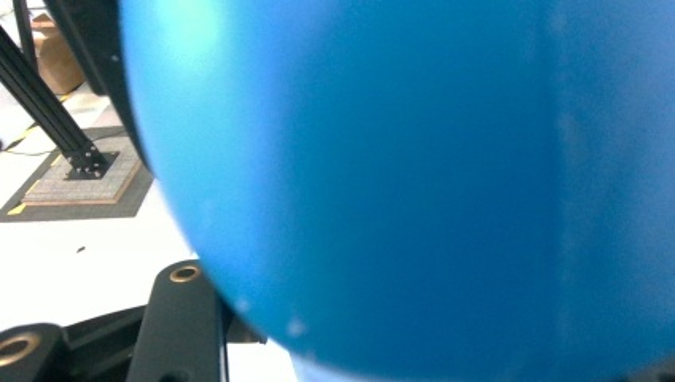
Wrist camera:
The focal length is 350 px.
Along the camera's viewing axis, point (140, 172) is 1.5m out.
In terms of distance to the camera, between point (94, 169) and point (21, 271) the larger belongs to point (94, 169).
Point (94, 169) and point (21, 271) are 0.5m apart.
